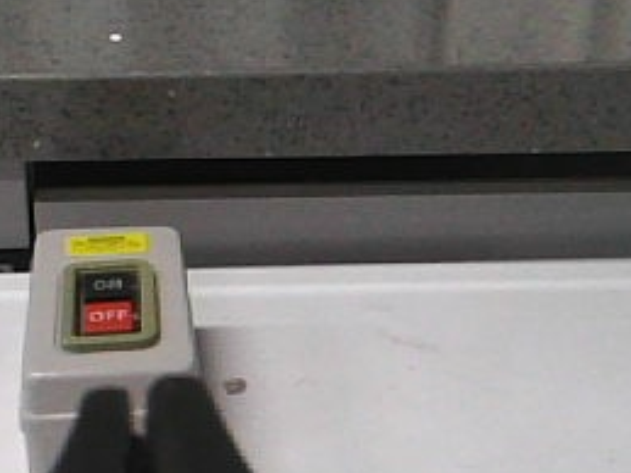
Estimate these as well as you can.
foreground pick, the surface at column 264, row 413 vs the surface at column 149, row 423: the surface at column 149, row 423
Distance (the surface at column 249, row 381, the surface at column 264, row 413): 2 cm
the surface at column 410, row 366 depth: 48 cm
depth to the surface at column 320, row 303: 51 cm
the surface at column 249, row 381 distance from viewpoint: 46 cm
distance from camera to the surface at column 500, row 84: 51 cm
true distance the surface at column 410, row 366 to the surface at column 320, row 303: 5 cm
